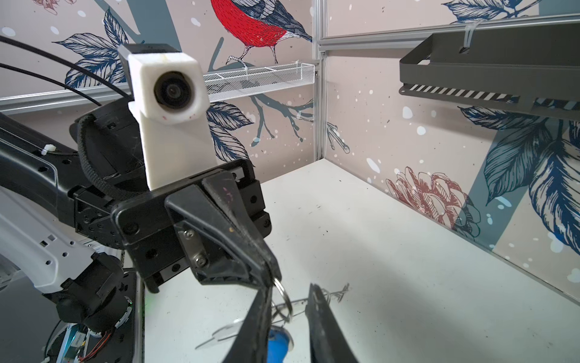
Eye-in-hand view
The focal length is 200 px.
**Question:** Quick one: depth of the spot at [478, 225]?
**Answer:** Approx. 20.1 in

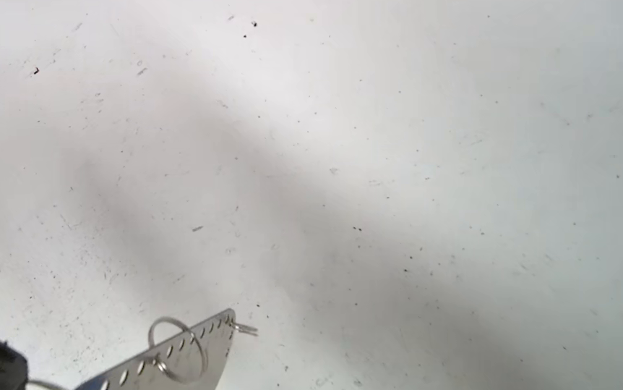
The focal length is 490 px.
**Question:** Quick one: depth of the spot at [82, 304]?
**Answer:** Approx. 12.6 in

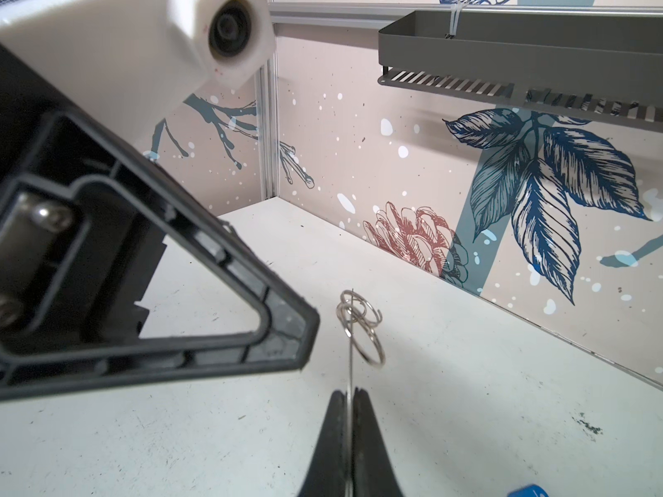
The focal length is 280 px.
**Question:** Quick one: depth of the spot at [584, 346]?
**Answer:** Approx. 18.3 in

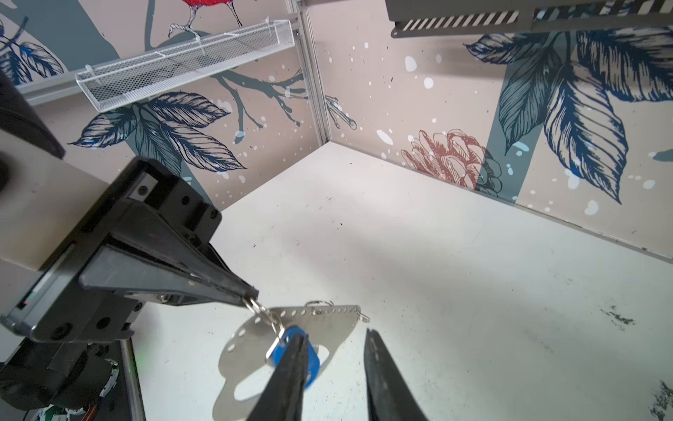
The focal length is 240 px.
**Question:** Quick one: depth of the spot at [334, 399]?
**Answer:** Approx. 12.8 in

